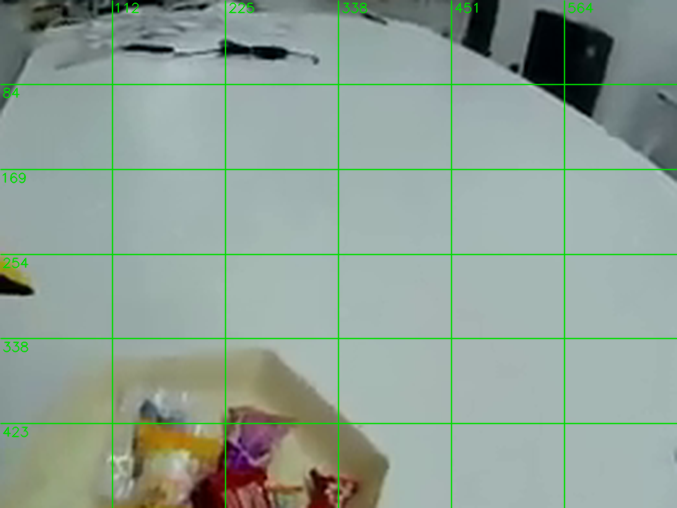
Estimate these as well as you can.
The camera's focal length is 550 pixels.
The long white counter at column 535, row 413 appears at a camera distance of 383 mm.
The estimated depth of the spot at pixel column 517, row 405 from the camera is 386 mm.
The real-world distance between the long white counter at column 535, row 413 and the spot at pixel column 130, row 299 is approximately 331 mm.
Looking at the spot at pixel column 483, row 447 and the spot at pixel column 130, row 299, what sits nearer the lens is the spot at pixel column 483, row 447.
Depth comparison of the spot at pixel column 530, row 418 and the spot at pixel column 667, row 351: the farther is the spot at pixel column 667, row 351.
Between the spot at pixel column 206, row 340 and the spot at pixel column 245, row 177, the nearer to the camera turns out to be the spot at pixel column 206, row 340.
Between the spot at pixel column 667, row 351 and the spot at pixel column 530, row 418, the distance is 227 mm.
